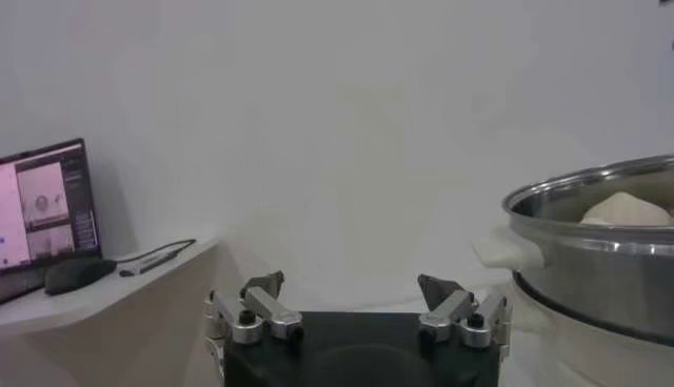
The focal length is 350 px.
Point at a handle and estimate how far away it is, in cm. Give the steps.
Position in the image: (503, 251)
Endpoints: (472, 244), (540, 251)
Size in the image = √((540 - 472)² + (251 - 244)²) = 68 px
Actual size ≈ 5.8 cm
Depth = focal length · actual size / size in the image = 350 · 5.8 / 68 = 29.9 cm
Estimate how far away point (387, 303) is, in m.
0.690
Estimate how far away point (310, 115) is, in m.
0.674
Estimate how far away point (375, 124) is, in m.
0.657
